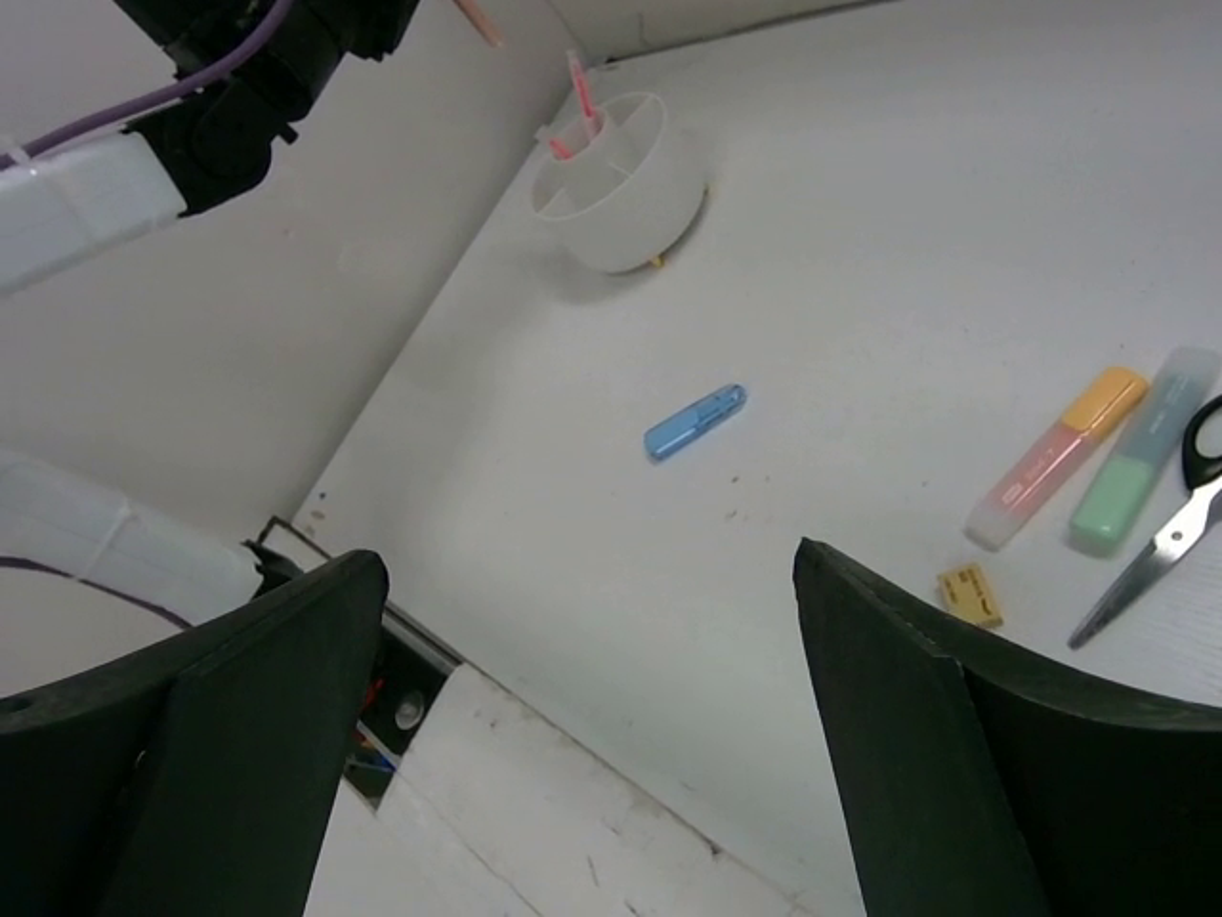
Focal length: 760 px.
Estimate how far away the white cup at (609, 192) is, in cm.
65.4
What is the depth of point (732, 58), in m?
0.801
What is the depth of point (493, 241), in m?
0.908
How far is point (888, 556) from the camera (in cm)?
43.8
